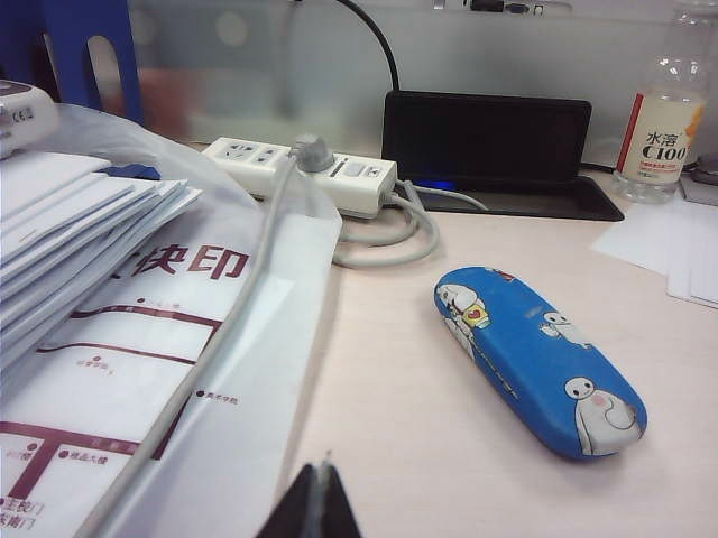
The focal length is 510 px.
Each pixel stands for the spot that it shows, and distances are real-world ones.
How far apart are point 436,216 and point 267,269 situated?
8.33 inches

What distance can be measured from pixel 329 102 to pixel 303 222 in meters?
0.261

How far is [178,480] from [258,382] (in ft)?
0.217

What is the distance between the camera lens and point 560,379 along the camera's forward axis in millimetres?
273

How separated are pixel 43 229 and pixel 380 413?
21.7 cm

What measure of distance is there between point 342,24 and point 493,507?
0.505m

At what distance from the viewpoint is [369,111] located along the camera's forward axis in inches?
24.20

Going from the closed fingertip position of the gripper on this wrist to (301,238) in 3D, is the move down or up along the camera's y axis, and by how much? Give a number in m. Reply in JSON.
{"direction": "up", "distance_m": 0.063}

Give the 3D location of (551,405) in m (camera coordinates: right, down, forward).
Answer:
(0.094, 0.069, 0.263)

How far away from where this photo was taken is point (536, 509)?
245mm

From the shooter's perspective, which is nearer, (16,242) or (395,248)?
(16,242)

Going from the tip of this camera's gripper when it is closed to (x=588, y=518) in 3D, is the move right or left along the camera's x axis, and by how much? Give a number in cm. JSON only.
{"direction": "right", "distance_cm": 11.3}

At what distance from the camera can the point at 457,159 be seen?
0.592 m

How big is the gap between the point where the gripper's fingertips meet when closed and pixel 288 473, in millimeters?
174

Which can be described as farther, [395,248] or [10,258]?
[395,248]

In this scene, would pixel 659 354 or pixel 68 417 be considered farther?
pixel 659 354

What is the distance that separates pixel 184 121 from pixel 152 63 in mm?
72

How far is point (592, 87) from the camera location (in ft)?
1.920

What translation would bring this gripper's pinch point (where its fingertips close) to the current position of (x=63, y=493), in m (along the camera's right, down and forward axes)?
(-0.118, 0.055, 0.117)

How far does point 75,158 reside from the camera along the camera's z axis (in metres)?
0.370

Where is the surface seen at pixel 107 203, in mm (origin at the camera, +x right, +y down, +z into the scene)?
(-164, -42, 322)

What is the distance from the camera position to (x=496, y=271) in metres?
0.364

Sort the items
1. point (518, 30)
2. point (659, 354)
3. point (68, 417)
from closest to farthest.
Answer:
point (68, 417)
point (659, 354)
point (518, 30)

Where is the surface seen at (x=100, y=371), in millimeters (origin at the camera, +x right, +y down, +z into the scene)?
(-140, 53, 266)

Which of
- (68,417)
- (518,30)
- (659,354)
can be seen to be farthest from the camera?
(518,30)

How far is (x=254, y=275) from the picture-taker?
0.343 m

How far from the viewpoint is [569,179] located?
60.0 centimetres
